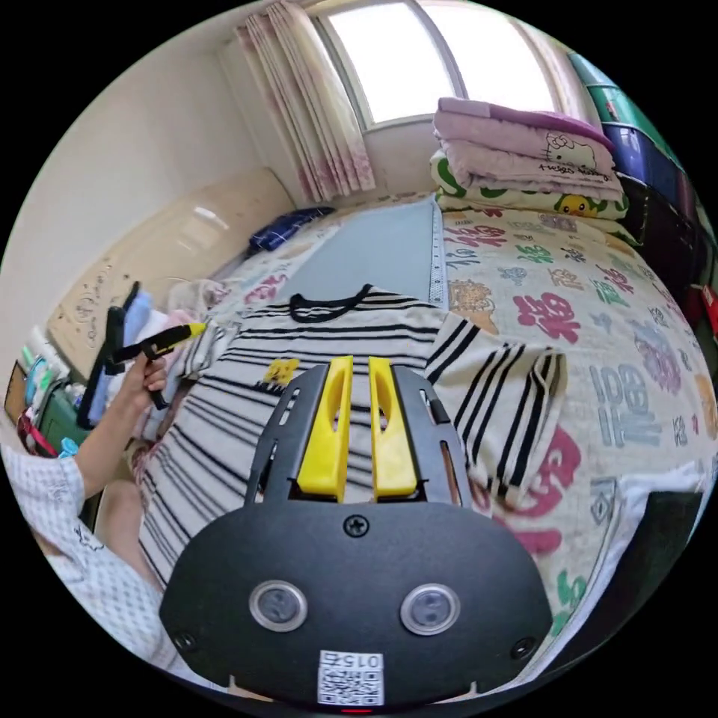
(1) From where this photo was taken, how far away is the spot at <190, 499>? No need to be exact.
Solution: 32 centimetres
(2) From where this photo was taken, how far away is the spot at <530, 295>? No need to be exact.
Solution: 41 centimetres
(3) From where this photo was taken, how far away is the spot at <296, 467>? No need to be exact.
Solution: 6 centimetres
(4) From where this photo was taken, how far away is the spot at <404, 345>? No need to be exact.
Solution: 40 centimetres
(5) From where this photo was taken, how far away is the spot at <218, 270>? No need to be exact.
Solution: 140 centimetres
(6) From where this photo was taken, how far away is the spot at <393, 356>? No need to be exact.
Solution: 39 centimetres
